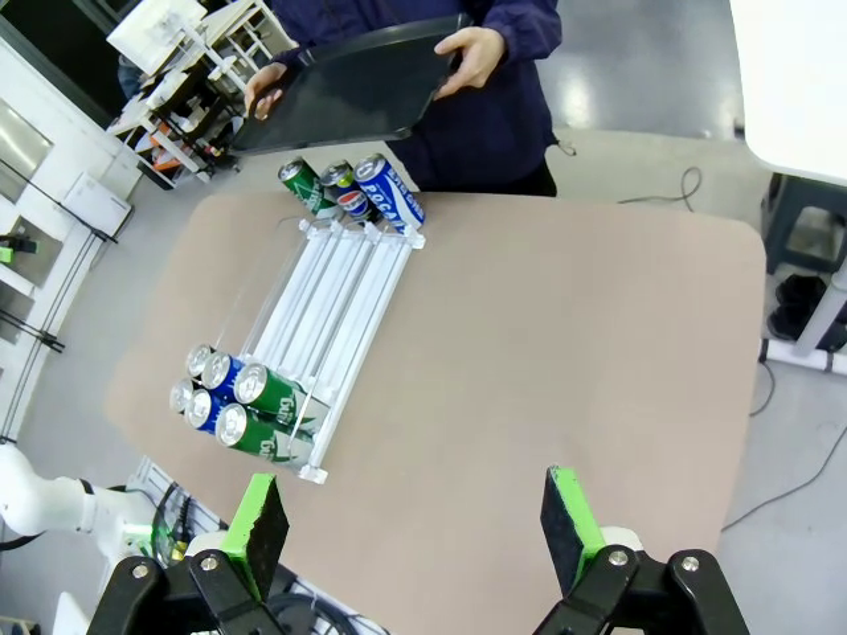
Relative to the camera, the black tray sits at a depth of 56.3cm.
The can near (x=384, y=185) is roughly 5.1cm across.
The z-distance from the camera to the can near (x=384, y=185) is 63.8cm.
